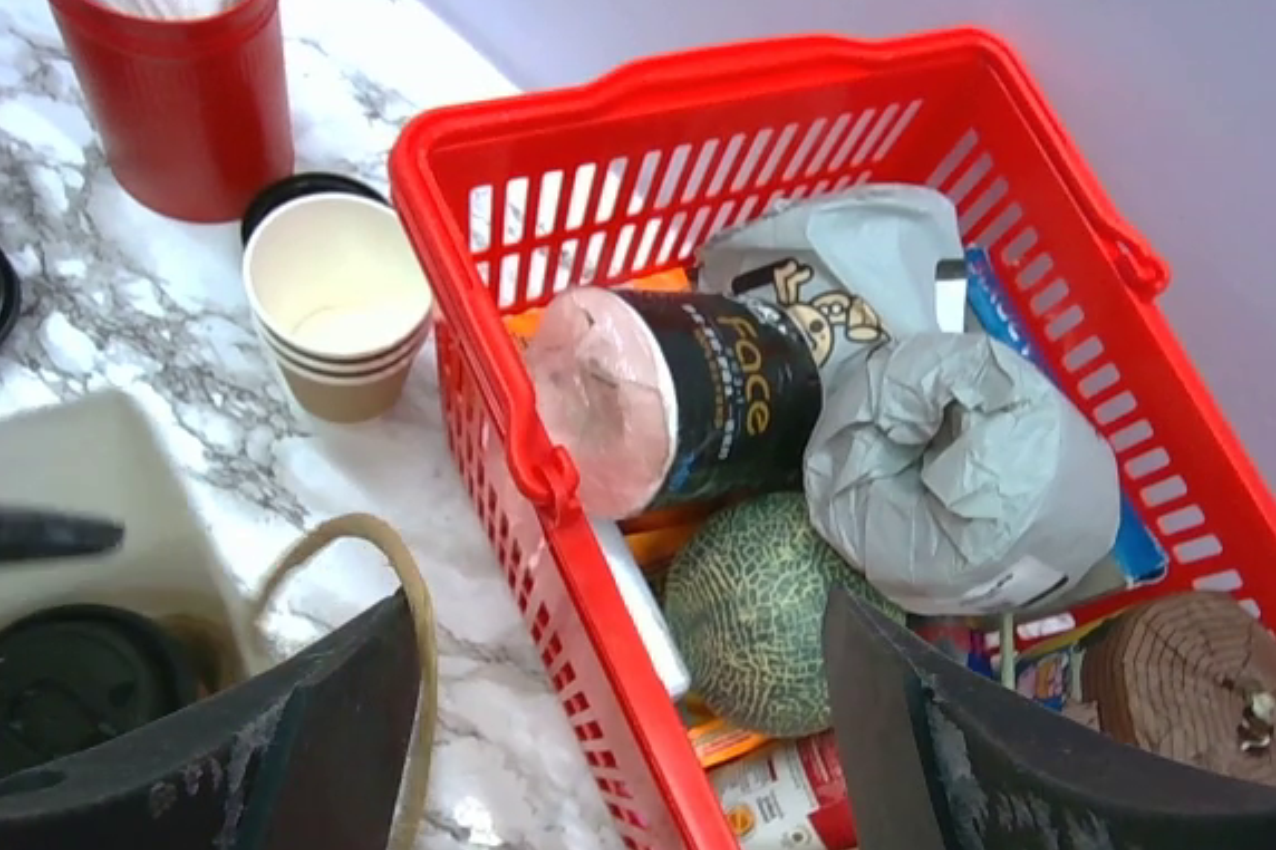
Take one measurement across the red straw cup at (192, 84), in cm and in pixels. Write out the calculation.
Physical span ~ 9.9 cm
Opposite edges: (86, 94), (284, 76)
Apparent span = sqrt((284 - 86)**2 + (94 - 76)**2) = 199 px
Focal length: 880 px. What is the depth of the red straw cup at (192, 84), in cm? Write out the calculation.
Distance = focal length * physical span / apparent span = 880 * 9.9 / 199 = 43.8 cm
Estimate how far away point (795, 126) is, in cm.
41.6
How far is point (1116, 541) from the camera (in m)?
0.426
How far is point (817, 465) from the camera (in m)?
0.381
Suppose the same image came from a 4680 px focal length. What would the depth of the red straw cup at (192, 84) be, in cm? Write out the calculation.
Distance = focal length * physical span / apparent span = 4680 * 9.9 / 199 = 232.8 cm
